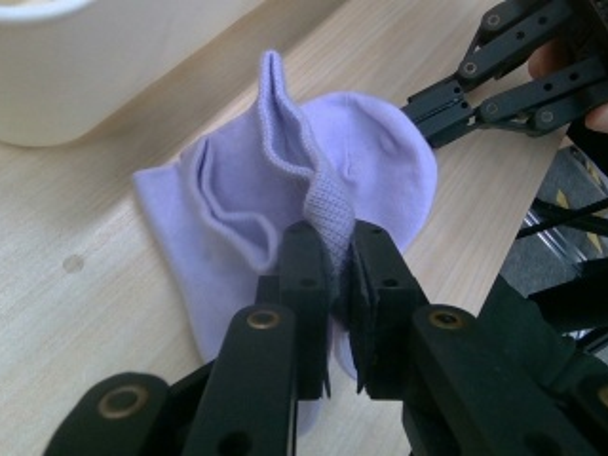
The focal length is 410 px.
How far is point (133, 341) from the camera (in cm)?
14.1
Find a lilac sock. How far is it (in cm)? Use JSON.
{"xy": [289, 200], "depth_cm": 11.1}
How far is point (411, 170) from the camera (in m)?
0.171
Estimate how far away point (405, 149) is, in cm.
17.1
